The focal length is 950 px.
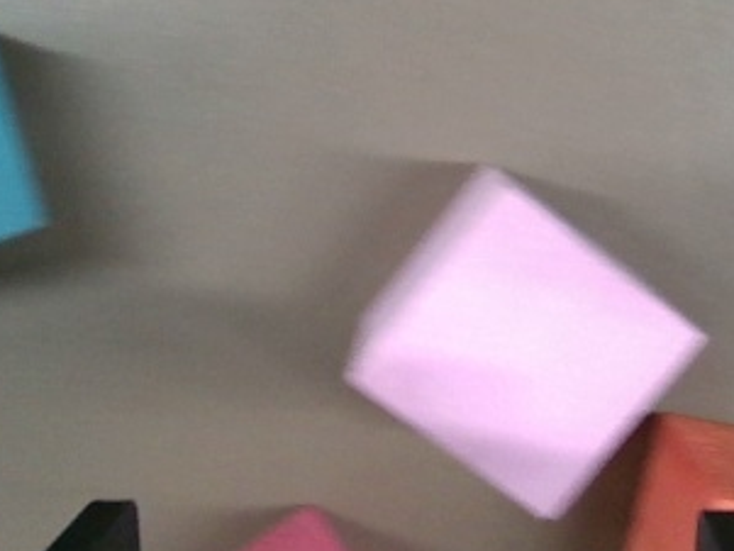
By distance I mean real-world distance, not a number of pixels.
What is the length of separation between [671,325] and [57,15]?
0.189 meters

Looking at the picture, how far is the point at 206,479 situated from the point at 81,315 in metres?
0.062

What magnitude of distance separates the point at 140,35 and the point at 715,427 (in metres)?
0.205

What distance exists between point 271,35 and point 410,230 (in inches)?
2.72

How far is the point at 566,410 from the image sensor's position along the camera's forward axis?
0.224 meters

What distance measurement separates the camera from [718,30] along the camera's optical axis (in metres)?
0.260

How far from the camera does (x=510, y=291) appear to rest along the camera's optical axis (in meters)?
0.218

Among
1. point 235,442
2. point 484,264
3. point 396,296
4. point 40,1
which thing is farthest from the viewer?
point 235,442

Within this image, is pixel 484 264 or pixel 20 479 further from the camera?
pixel 20 479

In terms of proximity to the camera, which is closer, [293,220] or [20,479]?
[293,220]

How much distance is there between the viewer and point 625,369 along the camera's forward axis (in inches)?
8.69

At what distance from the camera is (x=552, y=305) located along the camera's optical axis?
21.8 cm

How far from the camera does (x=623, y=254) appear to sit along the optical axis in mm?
276

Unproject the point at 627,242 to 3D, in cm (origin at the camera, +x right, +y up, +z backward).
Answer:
(7.8, 1.0, -27.5)

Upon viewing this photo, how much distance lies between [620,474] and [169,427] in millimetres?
138

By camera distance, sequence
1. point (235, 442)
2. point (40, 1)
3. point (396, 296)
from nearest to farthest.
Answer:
point (396, 296)
point (40, 1)
point (235, 442)

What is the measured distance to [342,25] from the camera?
269mm

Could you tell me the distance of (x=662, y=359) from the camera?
0.220 metres

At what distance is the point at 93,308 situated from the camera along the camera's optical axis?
0.292 meters

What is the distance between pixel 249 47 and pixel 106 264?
3.02 inches

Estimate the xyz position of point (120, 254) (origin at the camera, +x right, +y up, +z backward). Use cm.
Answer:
(-7.1, 0.7, -28.8)

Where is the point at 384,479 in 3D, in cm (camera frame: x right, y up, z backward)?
(0.6, -6.2, -29.7)

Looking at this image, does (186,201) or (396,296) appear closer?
(396,296)
